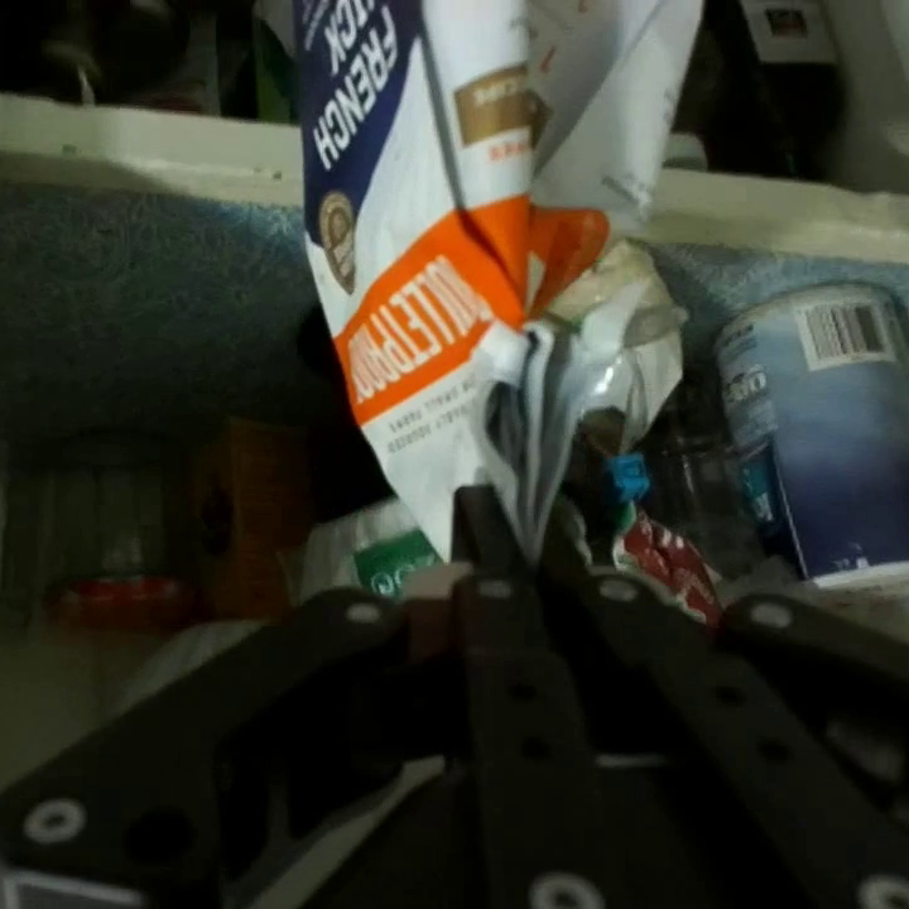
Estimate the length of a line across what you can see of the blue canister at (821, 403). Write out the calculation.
Actual size ≈ 14.4 cm
Opposite edges: (788, 293), (879, 593)
Size in pixels = √((879 − 788)² + (593 − 293)²) = 313 px
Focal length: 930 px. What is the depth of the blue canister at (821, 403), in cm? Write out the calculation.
Distance from the camera = focal length × actual size / size in pixels = 930 × 14.4 / 313 = 42.8 cm
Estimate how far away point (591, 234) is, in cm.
15.7
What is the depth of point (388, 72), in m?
0.160
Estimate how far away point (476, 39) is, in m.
0.144
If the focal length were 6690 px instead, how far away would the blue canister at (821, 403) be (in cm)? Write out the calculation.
Distance from the camera = focal length × actual size / size in pixels = 6690 × 14.4 / 313 = 307.8 cm
